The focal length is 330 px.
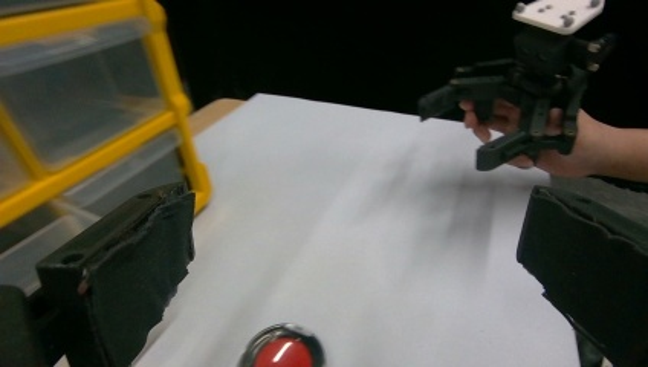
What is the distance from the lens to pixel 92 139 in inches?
9.97

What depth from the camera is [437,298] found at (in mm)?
280

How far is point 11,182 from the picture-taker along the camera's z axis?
0.699ft

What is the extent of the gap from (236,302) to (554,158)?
343mm

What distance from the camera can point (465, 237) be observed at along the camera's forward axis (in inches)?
13.20

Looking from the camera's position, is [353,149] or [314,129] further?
[314,129]

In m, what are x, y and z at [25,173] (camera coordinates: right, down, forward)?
(-0.198, -0.007, 0.218)

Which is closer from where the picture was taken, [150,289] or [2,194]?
[150,289]

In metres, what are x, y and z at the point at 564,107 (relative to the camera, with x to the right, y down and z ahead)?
(0.206, -0.065, 0.281)

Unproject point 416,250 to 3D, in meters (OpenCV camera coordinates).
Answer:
(0.090, 0.065, 0.325)

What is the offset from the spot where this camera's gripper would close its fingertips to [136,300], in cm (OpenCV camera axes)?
(-4.8, 1.6, -4.6)

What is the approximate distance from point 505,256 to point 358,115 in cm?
33.0

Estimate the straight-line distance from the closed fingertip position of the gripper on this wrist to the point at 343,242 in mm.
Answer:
227

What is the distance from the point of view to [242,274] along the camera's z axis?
1.005 ft

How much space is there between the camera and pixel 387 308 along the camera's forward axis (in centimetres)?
27.5

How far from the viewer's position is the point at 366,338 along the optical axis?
0.835 feet

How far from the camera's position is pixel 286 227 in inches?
13.92

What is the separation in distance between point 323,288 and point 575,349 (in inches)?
7.70

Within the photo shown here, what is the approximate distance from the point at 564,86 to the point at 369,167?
0.737 ft

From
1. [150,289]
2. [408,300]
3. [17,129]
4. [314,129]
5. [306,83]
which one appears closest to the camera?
[150,289]

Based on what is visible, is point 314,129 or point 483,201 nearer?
point 483,201

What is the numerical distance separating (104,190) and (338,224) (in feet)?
0.705

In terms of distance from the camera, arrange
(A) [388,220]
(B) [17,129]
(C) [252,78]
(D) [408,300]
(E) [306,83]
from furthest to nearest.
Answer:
(C) [252,78] → (E) [306,83] → (A) [388,220] → (D) [408,300] → (B) [17,129]

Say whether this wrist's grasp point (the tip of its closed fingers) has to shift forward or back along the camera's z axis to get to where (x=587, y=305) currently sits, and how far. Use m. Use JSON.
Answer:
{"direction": "back", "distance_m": 0.042}

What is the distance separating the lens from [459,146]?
18.75 inches

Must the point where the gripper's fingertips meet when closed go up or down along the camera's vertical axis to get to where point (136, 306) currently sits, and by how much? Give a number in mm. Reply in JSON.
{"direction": "down", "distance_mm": 18}

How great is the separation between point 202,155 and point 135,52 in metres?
0.216
